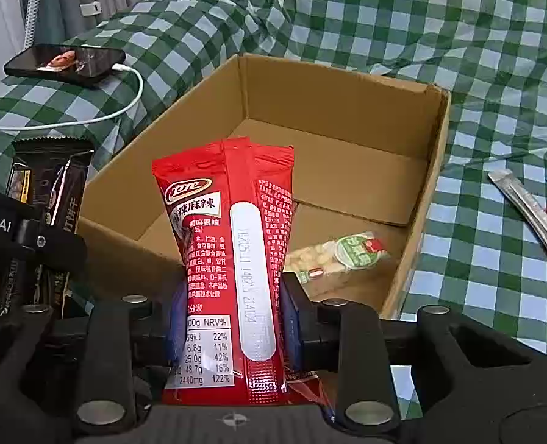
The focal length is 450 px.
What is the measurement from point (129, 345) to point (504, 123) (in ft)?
2.274

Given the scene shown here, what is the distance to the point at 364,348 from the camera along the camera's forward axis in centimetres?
8.0

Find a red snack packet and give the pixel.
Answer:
[225, 253]

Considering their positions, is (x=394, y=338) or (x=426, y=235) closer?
(x=394, y=338)

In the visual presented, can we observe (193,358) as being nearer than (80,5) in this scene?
Yes

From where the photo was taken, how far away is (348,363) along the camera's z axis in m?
0.075

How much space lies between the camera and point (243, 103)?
24.54 inches

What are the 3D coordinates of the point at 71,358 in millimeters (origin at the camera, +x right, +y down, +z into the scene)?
(-40, 29, 83)

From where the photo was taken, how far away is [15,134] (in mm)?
416

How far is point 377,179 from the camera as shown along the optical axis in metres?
0.538

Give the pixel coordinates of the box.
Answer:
[433,156]

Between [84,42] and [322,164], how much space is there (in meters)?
0.371

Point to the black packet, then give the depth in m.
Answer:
[46, 192], 0.206 m

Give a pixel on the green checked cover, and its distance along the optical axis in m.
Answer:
(546, 22), 0.598 m

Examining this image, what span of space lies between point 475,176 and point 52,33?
3.039 feet

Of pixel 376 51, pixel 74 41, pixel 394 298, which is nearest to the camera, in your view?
pixel 394 298

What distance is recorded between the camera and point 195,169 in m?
0.163

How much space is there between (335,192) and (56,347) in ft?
1.512

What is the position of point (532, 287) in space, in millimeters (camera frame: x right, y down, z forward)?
(278, 77, 432)

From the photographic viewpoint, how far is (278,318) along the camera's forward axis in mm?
126

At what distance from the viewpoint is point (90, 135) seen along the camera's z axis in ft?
1.548
